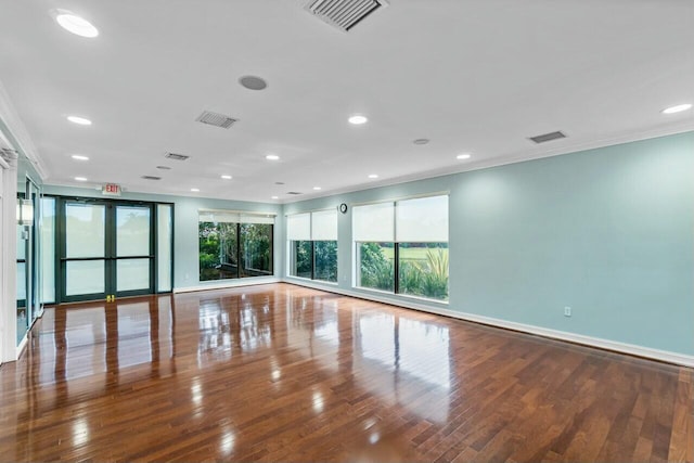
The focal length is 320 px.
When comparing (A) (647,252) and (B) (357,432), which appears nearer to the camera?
(B) (357,432)

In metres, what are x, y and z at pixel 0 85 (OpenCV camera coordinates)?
(-2.69, -1.14, 2.51)

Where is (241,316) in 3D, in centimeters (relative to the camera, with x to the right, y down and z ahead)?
(-188, 150, 575)

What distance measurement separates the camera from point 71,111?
3061mm

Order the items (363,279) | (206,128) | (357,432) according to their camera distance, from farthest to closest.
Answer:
1. (363,279)
2. (206,128)
3. (357,432)

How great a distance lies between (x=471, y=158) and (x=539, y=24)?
3.23 m

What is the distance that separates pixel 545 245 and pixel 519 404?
2.63 m

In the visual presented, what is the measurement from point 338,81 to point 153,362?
3.53 metres

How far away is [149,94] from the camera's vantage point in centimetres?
272

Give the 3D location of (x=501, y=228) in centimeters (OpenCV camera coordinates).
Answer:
(241, -5, 504)

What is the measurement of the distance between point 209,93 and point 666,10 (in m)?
3.03

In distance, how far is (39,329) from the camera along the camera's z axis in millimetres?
4961

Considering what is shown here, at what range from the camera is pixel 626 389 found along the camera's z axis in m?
2.92

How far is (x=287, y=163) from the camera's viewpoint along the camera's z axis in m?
5.15

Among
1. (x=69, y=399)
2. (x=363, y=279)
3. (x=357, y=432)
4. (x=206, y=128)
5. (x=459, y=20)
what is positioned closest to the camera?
(x=459, y=20)

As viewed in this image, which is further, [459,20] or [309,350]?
[309,350]

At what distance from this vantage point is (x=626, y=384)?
9.93ft

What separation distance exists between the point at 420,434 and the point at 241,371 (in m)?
1.95

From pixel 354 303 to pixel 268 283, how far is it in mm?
3823

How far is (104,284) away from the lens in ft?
24.3

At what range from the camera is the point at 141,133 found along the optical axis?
3738mm

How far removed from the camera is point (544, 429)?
2.31 metres

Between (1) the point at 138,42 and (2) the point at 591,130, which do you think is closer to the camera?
(1) the point at 138,42
